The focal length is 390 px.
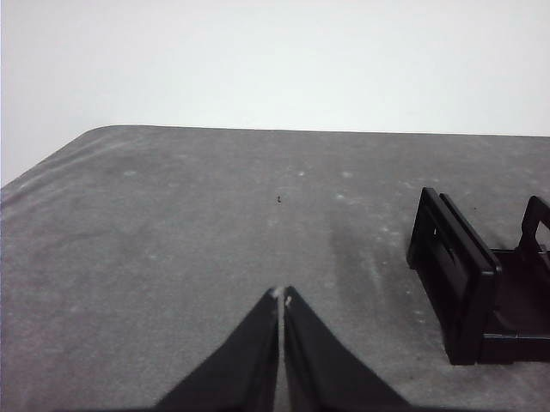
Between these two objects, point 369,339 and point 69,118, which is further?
point 69,118

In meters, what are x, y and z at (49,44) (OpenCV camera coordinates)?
(-0.401, -0.281, 0.677)

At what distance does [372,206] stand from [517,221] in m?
0.160

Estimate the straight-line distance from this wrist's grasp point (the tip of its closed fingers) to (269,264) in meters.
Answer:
0.241

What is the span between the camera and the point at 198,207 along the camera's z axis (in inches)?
18.18

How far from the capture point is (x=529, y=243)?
0.340m

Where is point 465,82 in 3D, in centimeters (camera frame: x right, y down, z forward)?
(32.0, -21.6, 68.3)

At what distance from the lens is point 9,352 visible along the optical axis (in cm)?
26.9

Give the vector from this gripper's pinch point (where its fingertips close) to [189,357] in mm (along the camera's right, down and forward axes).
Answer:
(-64, 74, 145)

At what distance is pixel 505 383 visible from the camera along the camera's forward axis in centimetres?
25.3

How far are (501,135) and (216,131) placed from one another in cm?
52.3

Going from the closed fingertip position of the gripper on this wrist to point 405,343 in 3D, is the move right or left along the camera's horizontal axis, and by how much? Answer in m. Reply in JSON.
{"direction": "right", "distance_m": 0.088}

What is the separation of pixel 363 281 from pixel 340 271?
0.023 metres

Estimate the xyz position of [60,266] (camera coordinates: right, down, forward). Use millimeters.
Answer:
(-201, 55, 357)

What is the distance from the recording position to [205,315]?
0.303m

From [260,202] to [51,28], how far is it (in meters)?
0.509

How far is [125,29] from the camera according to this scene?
66.3cm

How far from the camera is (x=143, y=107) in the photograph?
0.725 metres

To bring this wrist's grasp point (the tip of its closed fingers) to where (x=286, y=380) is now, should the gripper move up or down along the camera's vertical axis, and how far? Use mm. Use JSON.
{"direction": "down", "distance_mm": 84}

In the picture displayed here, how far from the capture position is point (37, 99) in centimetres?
72.3

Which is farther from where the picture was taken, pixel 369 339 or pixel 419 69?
pixel 419 69

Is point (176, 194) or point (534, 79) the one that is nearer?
point (176, 194)

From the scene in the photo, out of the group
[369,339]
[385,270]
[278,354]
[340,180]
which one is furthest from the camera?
[340,180]

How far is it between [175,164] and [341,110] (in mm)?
319

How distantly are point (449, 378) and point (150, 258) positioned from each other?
266mm

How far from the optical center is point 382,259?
373 millimetres

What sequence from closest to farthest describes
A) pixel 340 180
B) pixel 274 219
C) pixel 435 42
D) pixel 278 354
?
pixel 278 354, pixel 274 219, pixel 340 180, pixel 435 42
